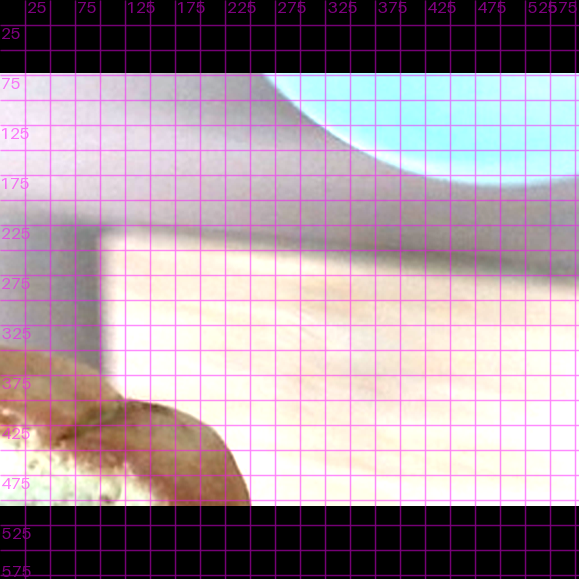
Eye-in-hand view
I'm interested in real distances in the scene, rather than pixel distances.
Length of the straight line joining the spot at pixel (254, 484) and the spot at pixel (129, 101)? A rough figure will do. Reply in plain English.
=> The spot at pixel (129, 101) lies at a distance from the spot at pixel (254, 484) of about 6 in.
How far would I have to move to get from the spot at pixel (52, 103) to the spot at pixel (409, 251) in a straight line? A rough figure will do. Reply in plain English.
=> The spot at pixel (52, 103) and the spot at pixel (409, 251) sit about 5 in from each other.
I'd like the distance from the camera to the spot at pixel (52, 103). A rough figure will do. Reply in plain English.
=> Looking through the camera, the spot at pixel (52, 103) is about 12 in away.
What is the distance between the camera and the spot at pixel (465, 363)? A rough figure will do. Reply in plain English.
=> From the viewpoint of this photo, the spot at pixel (465, 363) is 11 in away.
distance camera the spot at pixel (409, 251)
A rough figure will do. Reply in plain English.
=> The scene depth at the spot at pixel (409, 251) is 11 in.
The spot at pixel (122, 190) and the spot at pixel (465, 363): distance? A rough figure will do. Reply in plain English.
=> The Euclidean distance from the spot at pixel (122, 190) to the spot at pixel (465, 363) measures 5 in.
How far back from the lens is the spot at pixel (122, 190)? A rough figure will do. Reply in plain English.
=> From where the picture was taken, the spot at pixel (122, 190) is about 12 in away.
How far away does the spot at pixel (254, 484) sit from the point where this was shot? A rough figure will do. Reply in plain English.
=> The spot at pixel (254, 484) has a depth from the camera of 12 in.
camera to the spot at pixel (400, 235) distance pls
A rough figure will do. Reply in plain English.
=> The distance between the lens and the spot at pixel (400, 235) is 11 in.
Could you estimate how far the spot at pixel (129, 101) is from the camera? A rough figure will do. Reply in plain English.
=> Relative to the camera, the spot at pixel (129, 101) sits at a depth of 11 in.
